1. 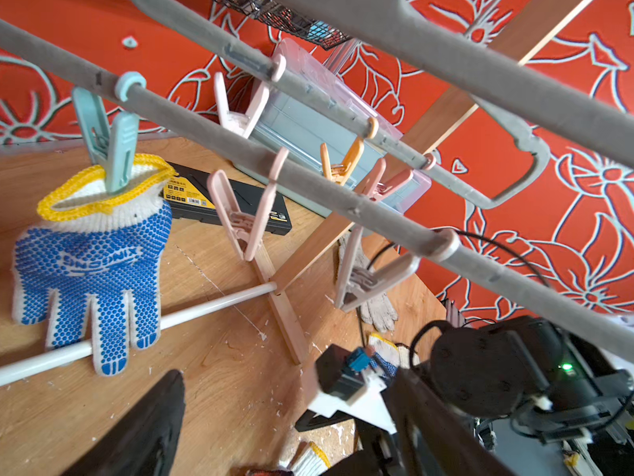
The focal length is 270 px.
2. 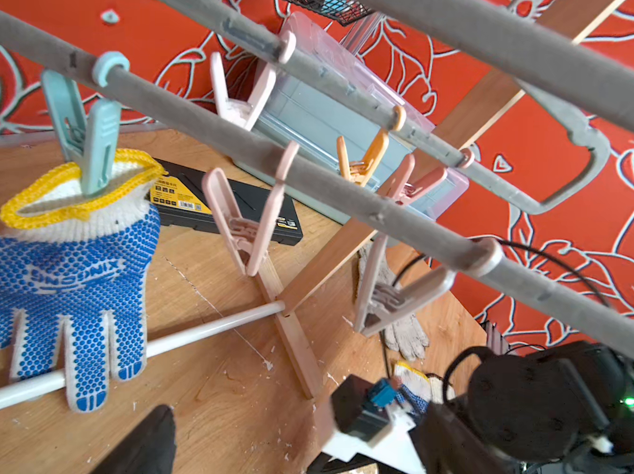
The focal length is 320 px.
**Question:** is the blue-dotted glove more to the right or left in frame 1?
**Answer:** Left

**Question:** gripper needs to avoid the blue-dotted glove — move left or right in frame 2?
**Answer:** Right

